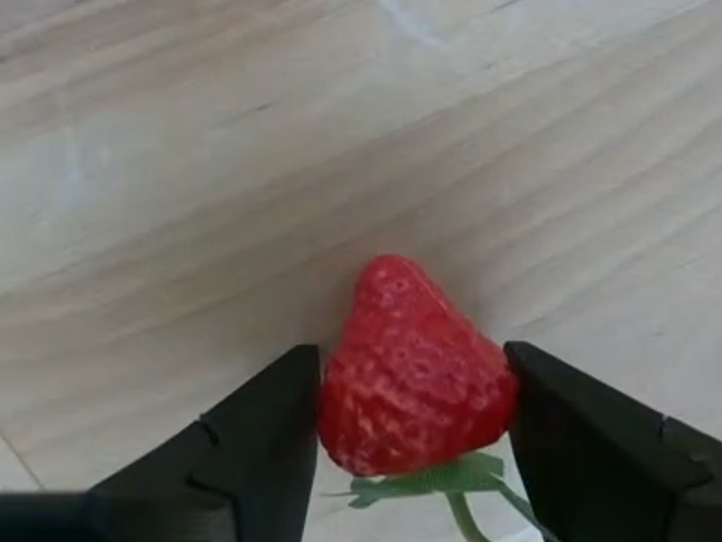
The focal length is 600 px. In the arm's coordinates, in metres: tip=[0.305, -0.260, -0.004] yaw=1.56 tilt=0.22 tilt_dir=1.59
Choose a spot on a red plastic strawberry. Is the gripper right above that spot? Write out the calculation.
Red plastic strawberry: pixel (411, 365)
Going straight down, the gripper lands at: (415, 373)
Gap right in the image ≈ -0.006 m
Gap up in the image ≈ 0.013 m
Image right, in the arm's axes = (cos(yaw), sin(yaw)) = (cos(1.56), sin(1.56)) = (0.011, 1.000)
Image up, in the arm's axes = (-sin(yaw), cos(yaw)) = (-1.000, 0.011)
Move = gap right × image right + gap up × image up = -0.006 × (0.011, 1.000) + 0.013 × (-1.000, 0.011) = (-0.013, -0.006) m
Goal = tip + move = (0.305, -0.260) + (-0.013, -0.006) = (0.292, -0.266) m
Length of the move = √((-0.013)² + (-0.006)²) = 0.014 m
Lined up (within 0.02 m)? 0.014 < 0.02, so yes
